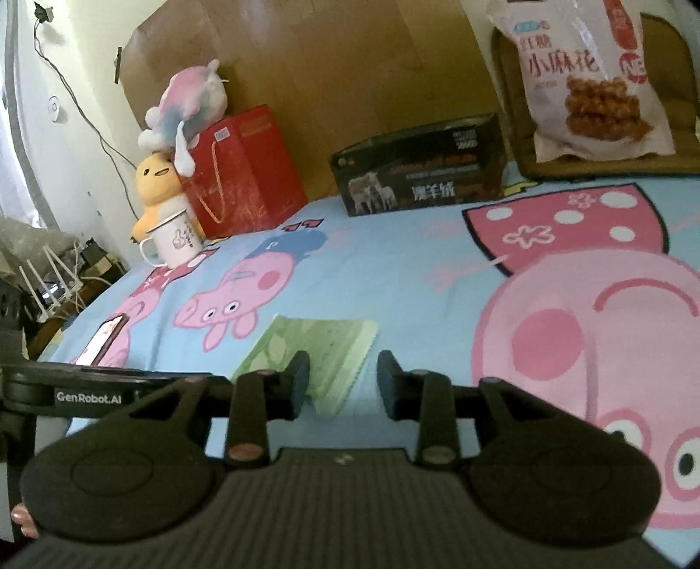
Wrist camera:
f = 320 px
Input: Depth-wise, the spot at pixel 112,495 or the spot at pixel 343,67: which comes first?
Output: the spot at pixel 112,495
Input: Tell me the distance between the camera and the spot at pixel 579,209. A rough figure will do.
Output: 23 cm
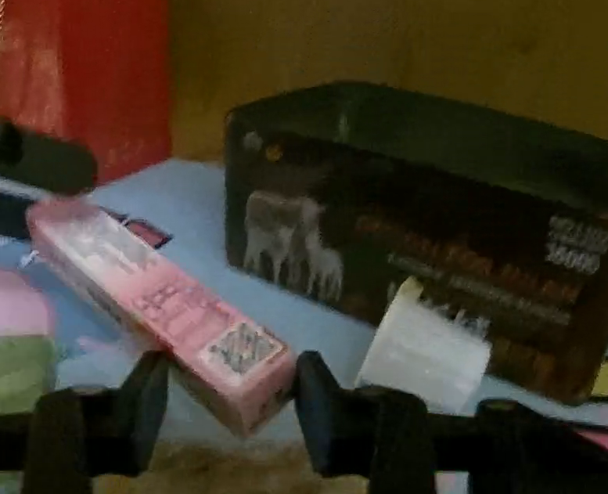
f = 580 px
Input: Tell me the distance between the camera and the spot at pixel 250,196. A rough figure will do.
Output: 29 cm
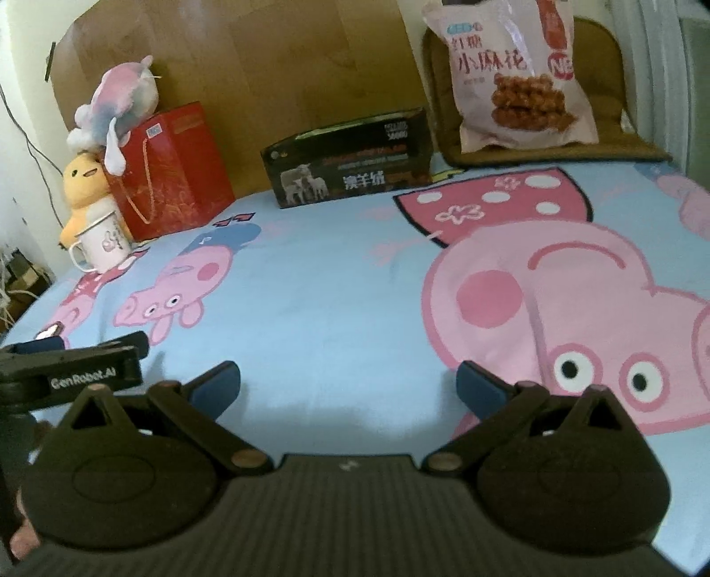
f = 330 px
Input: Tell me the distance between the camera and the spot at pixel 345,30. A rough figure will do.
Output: 39 cm
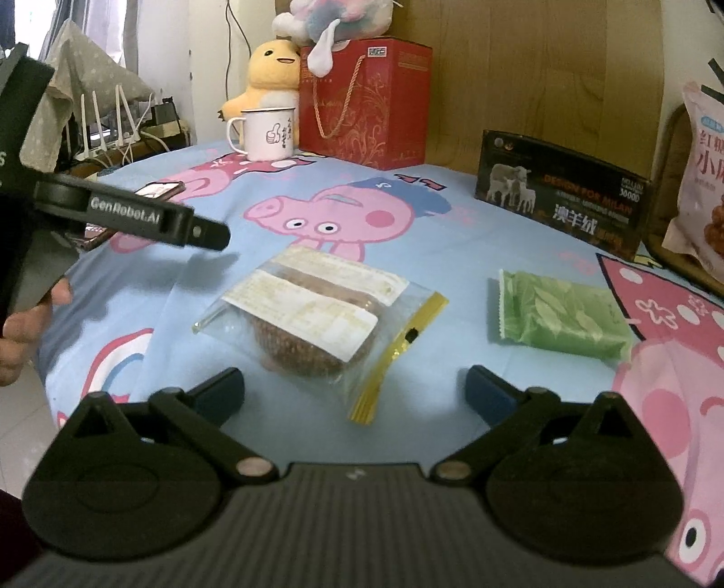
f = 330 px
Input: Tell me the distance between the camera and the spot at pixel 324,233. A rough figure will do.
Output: 27 cm
